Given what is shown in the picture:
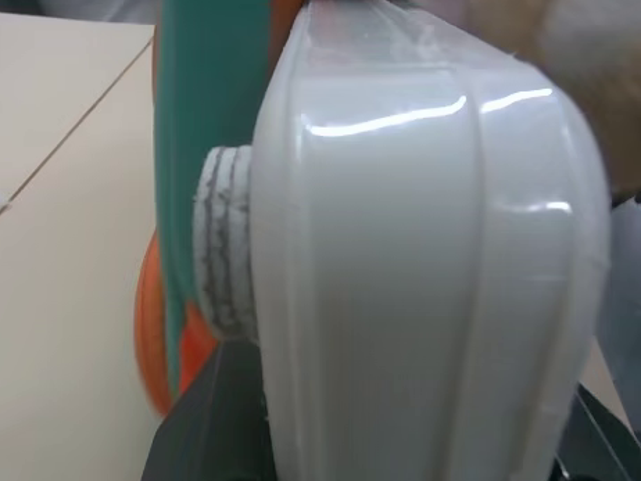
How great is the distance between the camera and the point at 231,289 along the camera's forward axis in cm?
6.1

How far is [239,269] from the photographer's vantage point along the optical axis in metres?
0.060

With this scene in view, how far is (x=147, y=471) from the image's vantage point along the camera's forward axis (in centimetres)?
5.9

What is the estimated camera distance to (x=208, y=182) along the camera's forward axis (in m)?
0.061

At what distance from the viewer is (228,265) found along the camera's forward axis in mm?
60

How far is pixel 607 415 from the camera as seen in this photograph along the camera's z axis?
0.228ft

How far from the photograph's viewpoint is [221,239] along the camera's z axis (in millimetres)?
60

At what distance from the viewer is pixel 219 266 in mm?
60

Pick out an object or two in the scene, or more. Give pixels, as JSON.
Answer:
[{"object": "box", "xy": [428, 311]}]
